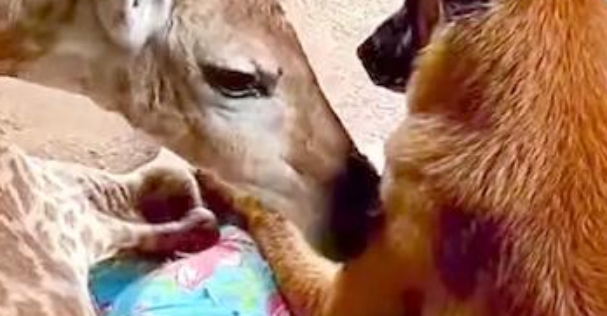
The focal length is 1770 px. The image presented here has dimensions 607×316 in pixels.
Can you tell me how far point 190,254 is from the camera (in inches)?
93.6

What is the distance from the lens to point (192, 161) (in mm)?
2303

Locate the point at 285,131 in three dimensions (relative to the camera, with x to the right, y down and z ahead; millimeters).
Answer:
(-23, -33, 2233)

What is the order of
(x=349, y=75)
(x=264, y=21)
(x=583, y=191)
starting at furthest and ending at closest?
1. (x=349, y=75)
2. (x=264, y=21)
3. (x=583, y=191)

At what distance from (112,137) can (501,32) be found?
108 centimetres

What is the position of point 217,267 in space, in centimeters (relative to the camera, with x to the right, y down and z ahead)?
(-11, 14, 232)

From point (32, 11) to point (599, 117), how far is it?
0.75 m

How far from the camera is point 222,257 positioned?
2.35m

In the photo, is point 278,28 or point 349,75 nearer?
point 278,28

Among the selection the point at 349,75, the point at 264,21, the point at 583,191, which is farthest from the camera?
the point at 349,75

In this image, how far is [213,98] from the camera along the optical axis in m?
2.24

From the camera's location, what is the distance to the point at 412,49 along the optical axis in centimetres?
212

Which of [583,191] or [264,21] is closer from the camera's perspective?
[583,191]

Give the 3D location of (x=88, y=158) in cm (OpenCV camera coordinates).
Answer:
(-34, 0, 282)

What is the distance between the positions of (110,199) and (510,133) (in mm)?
756

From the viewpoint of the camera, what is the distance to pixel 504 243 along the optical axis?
184 centimetres

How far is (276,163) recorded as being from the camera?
2.24m

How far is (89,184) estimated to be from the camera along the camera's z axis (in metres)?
2.45

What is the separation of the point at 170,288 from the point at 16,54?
361mm

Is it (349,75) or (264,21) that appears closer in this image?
(264,21)

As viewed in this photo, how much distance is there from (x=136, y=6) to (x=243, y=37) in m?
0.14

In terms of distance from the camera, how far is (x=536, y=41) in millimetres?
1920

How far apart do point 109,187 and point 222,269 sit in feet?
0.85
